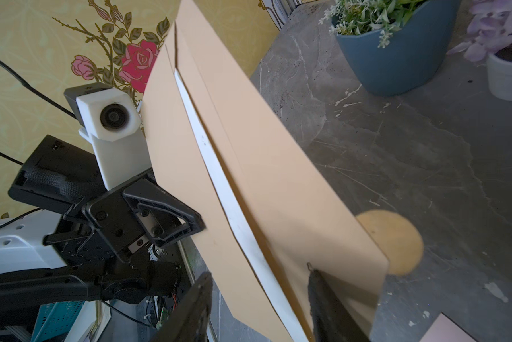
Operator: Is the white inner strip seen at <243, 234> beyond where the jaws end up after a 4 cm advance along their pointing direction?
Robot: no
